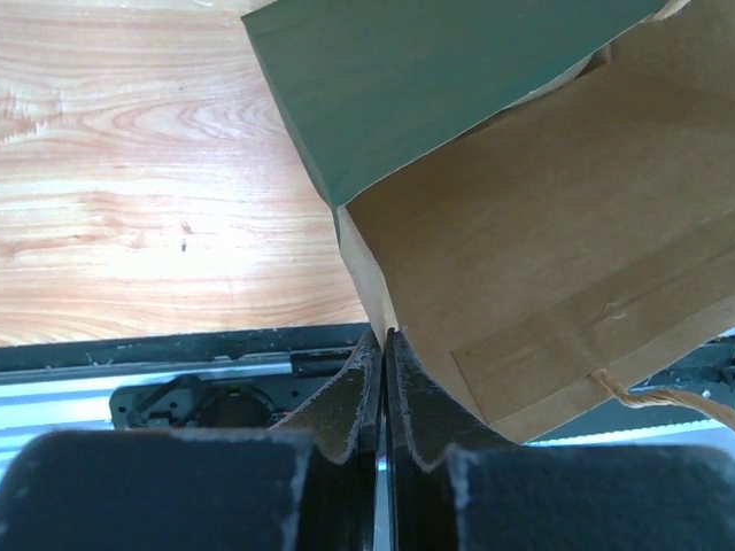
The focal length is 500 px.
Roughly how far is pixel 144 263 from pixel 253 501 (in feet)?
1.271

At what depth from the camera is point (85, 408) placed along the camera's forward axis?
420 millimetres

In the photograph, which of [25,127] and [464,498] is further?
[25,127]

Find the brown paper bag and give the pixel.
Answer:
(605, 207)

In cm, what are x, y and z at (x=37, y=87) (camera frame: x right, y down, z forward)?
(-21.5, -12.2, 33.1)

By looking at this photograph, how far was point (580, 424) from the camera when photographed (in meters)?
0.504

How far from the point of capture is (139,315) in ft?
1.303

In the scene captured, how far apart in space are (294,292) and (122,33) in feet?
0.700

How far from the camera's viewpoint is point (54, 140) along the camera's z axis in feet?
1.127

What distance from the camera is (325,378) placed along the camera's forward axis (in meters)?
0.437

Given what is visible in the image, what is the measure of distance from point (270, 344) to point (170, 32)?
24.9 centimetres

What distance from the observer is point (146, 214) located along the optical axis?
0.369 meters

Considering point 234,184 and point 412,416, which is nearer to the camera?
point 412,416

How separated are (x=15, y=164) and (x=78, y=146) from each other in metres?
0.043

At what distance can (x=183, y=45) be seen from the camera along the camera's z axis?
1.094 ft

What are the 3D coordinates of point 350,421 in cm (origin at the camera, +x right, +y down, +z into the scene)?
(-0.3, 2.4, 8.0)

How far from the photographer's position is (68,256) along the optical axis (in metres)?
0.373
